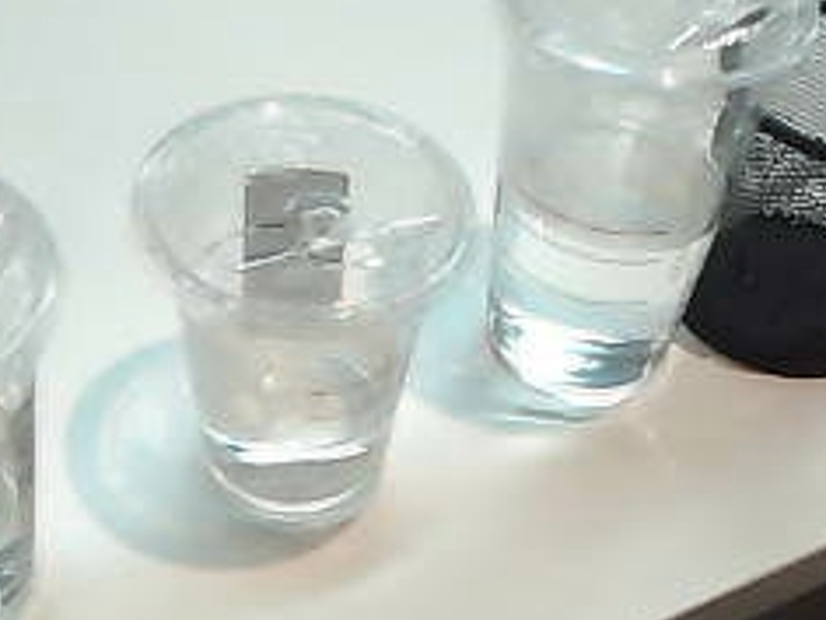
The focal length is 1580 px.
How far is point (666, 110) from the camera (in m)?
0.45
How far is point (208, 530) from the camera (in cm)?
50.1
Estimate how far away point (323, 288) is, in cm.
43.4
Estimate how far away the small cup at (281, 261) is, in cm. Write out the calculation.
Physical size ≈ 11.9 cm
Edge pixels: (207, 464), (340, 102)
Size in the image = sqrt((340 - 207)^2 + (464 - 102)^2) = 386 px
Depth = focal length * physical size / size in the image = 1580 * 11.9 / 386 = 48.7 cm
